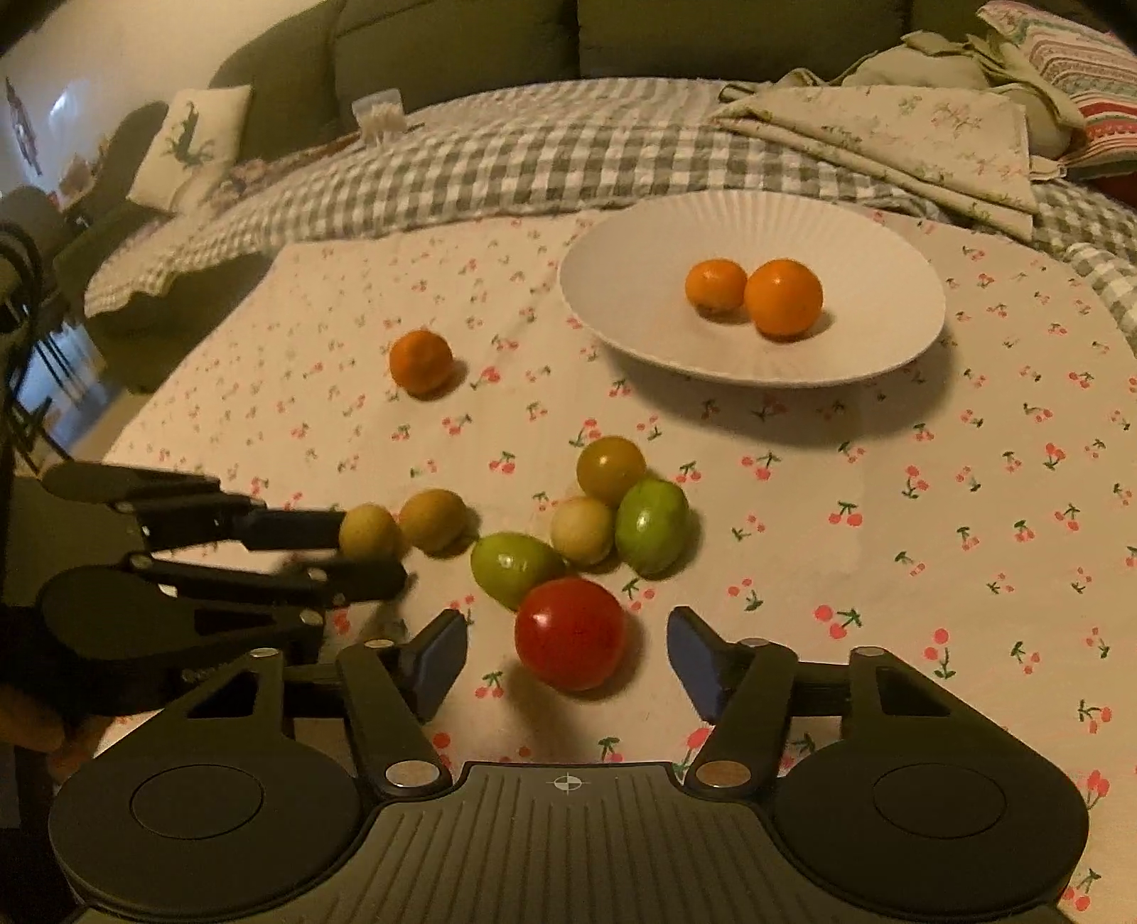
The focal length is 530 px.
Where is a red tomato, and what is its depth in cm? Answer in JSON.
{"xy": [570, 630], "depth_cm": 15.6}
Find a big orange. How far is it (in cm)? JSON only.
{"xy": [420, 360], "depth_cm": 28.1}
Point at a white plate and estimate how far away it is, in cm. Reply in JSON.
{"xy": [625, 271], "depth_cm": 29.8}
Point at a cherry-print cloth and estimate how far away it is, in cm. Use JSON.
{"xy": [945, 511], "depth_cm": 18.2}
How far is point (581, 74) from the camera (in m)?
0.76
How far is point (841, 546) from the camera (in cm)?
18.5
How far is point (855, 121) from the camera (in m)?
0.38
